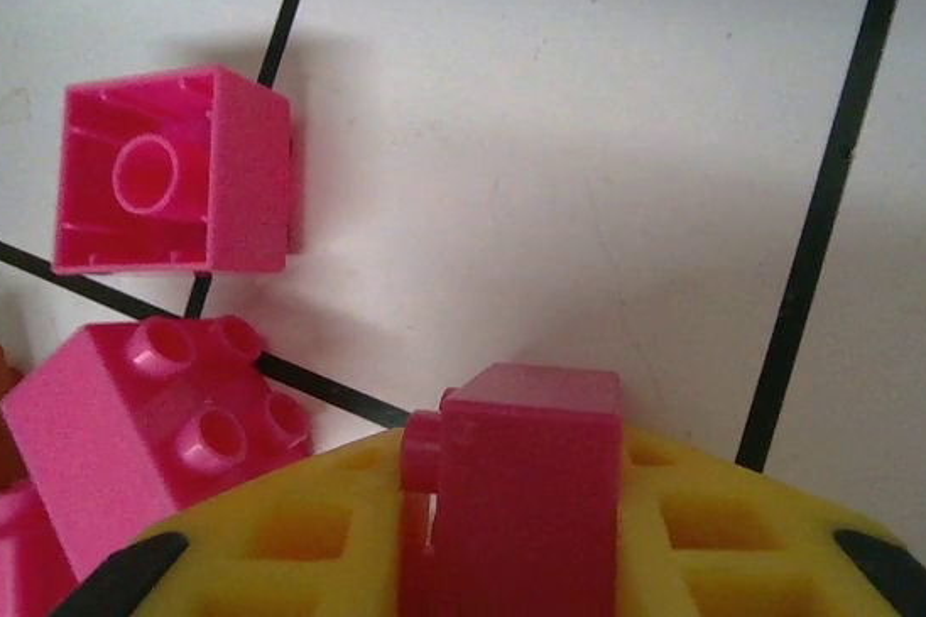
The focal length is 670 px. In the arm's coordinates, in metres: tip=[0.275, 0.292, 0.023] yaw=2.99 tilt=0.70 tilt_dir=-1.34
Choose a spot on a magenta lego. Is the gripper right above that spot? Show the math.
Magenta lego: pixel (531, 474)
Spot straight below the gripper: (502, 464)
Error right in the picture ≈ 0.010 m
Error up in the picture ≈ 0.005 m
Picture right, in the arm's axes = (cos(yaw), sin(yaw)) = (cos(2.99), sin(2.99)) = (-0.989, 0.151)
Picture up, in the arm's axes = (-sin(yaw), cos(yaw)) = (-0.151, -0.989)
Move = error right * picture right + error up * picture up = 0.010 * (-0.989, 0.151) + 0.005 * (-0.151, -0.989) = (-0.011, -0.003) m
New position = tip + move = (0.275, 0.292) + (-0.011, -0.003) = (0.264, 0.289) m
Distance to move = sqrt((-0.011)^2 + (-0.003)^2) = 0.011 m
Lined up (within 0.02 m)? 0.011 < 0.02, so yes
